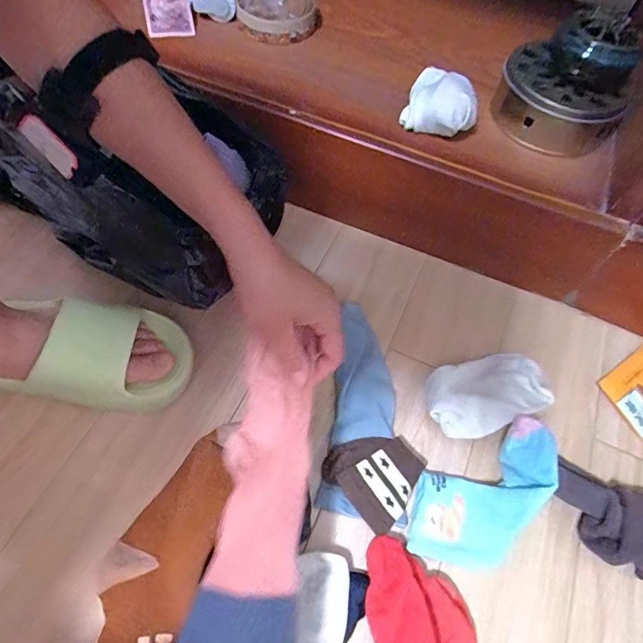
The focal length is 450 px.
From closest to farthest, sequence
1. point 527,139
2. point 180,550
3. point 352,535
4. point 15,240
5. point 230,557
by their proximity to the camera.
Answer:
point 230,557, point 180,550, point 352,535, point 527,139, point 15,240

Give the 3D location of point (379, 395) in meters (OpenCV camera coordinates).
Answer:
(0.064, 0.082, 0.498)

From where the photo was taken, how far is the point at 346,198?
1.949ft

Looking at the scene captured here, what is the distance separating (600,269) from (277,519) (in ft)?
1.483

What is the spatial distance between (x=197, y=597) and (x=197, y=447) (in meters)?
0.130

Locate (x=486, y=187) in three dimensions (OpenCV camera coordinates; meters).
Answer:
(0.182, -0.148, 0.502)

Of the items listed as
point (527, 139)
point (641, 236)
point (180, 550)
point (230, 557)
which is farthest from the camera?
point (527, 139)

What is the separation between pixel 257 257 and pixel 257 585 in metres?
0.250

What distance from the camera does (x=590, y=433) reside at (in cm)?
51.4

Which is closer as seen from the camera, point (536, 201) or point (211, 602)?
point (211, 602)

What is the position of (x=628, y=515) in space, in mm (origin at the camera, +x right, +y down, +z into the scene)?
(290, 183, 429)

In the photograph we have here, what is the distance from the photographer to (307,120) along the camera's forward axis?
1.698 feet

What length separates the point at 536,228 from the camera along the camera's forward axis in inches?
20.58

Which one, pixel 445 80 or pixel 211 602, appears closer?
pixel 211 602

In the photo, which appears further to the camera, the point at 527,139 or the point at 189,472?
the point at 527,139

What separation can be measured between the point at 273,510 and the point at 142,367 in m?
0.205

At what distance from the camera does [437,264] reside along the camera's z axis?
615 millimetres

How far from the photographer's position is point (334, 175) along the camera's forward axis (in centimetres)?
57.1

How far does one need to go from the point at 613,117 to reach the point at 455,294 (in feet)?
0.864

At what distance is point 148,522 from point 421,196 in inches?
17.90

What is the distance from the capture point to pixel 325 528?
0.443 metres

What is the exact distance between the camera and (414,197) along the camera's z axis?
55.1 centimetres

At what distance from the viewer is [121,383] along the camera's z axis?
451mm
